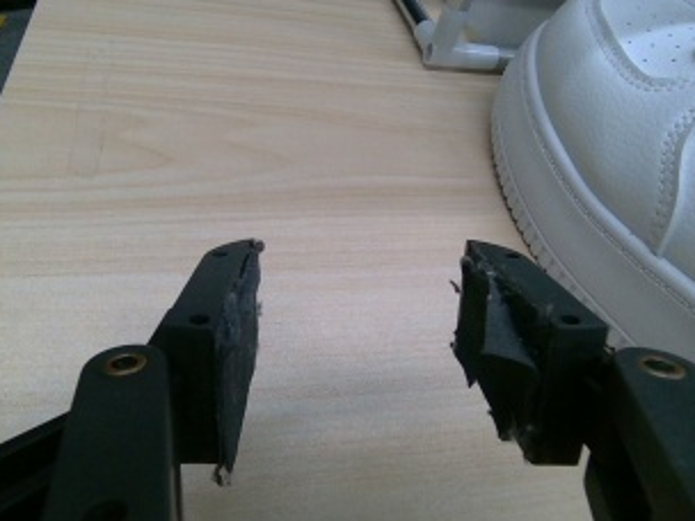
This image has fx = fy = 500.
Find the depth of the wooden table at (177, 129).
A) 85 mm
B) 180 mm
C) 19 mm
D) 40 mm
B

What is the distance between the wooden table at (177, 129) and the rack leg at (456, 39), measured point to point?
A) 81 mm
B) 139 mm
B

Which would the camera see as farther away: the white sneaker at (677, 177) or the rack leg at (456, 39)?
A) the rack leg
B) the white sneaker
A

Compute the depth of the spot at (60, 337) in camera coordinates.
A) 121 mm
B) 56 mm
A

Estimate the real-world distance between the spot at (147, 389) and the white sneaker at (677, 177).
A) 140 mm
B) 93 mm
C) 211 mm
D) 317 mm
A

